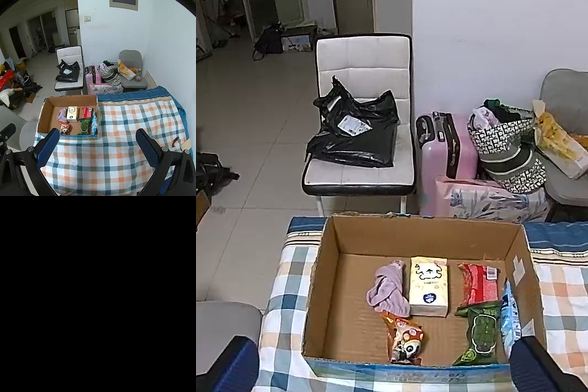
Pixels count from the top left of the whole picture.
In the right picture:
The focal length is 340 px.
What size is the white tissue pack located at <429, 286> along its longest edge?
Roughly 10.0 centimetres.

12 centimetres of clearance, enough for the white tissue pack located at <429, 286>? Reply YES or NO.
YES.

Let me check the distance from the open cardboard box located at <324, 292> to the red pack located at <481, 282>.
Roughly 27.0 centimetres.

